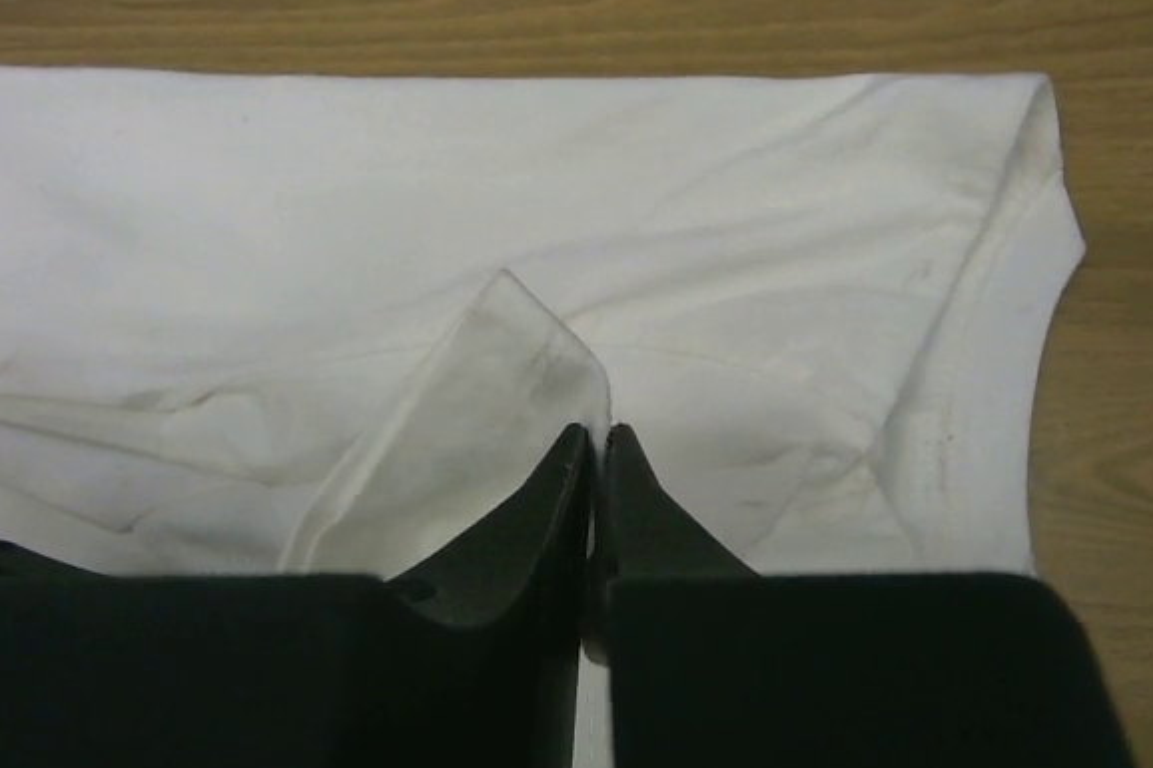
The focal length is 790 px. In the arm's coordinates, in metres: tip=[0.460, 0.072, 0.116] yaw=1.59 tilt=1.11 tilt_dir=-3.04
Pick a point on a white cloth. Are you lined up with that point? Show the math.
White cloth: pixel (810, 274)
Where the gripper would land if lowered vertically: (653, 473)
Error right in the picture ≈ 0.049 m
Error up in the picture ≈ 0.059 m
Picture right, in the arm's axes = (cos(yaw), sin(yaw)) = (cos(1.59), sin(1.59)) = (-0.019, 1.000)
Picture up, in the arm's axes = (-sin(yaw), cos(yaw)) = (-1.000, -0.019)
Move = error right · picture right + error up · picture up = 0.049 · (-0.019, 1.000) + 0.059 · (-1.000, -0.019) = (-0.060, 0.048) m
Target = tip + move = (0.460, 0.072) + (-0.060, 0.048) = (0.400, 0.120) m
Length of the move = √((-0.060)² + 0.048²) = 0.077 m
Lined up (within 0.02 m)? 0.077 ≥ 0.02, so no
